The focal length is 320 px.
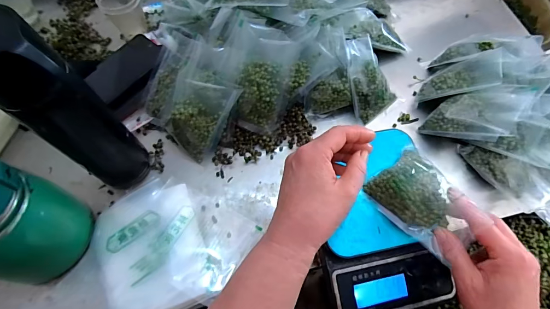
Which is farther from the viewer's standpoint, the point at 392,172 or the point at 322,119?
the point at 322,119

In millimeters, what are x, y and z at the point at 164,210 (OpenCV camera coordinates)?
(-140, 72, 412)

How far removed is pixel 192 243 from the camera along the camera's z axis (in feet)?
1.29

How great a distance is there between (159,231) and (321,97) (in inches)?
11.05

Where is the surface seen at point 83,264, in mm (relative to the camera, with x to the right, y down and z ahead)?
(-231, 133, 398)

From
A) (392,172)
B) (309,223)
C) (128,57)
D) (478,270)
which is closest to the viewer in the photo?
(309,223)

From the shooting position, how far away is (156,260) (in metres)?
0.39

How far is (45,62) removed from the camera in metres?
0.25

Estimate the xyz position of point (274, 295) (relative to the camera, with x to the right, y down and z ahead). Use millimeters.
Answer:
(0, 113, 258)

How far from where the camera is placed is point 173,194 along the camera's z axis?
1.389ft

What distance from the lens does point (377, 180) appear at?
367 millimetres

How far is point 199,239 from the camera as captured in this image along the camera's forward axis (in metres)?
0.40

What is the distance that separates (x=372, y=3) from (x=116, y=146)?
1.496ft

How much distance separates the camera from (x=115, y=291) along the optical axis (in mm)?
374

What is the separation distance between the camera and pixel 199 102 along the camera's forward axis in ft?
1.38

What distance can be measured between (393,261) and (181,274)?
0.24 metres

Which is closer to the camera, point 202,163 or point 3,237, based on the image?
point 3,237

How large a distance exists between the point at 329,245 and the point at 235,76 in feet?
0.79

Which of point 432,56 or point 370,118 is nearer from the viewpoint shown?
point 370,118

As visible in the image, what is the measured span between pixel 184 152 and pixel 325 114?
0.705ft

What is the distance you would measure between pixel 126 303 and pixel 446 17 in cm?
68.3

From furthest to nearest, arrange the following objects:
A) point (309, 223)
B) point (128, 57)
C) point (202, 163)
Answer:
1. point (128, 57)
2. point (202, 163)
3. point (309, 223)

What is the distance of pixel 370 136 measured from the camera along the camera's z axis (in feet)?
1.02
